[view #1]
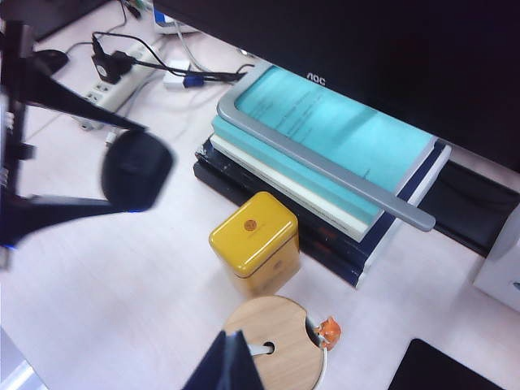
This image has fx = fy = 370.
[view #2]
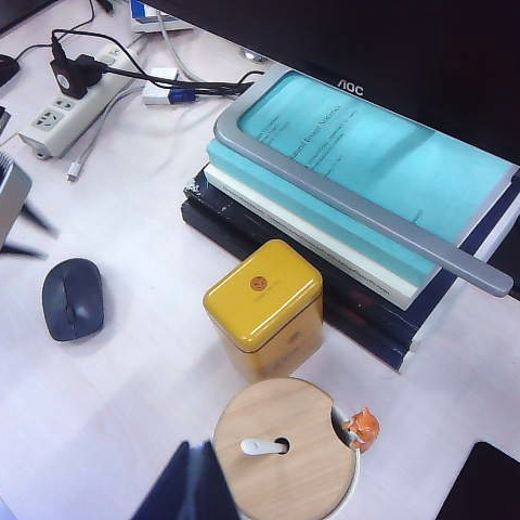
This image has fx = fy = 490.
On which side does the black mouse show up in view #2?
Left.
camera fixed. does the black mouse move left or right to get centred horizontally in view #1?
Right.
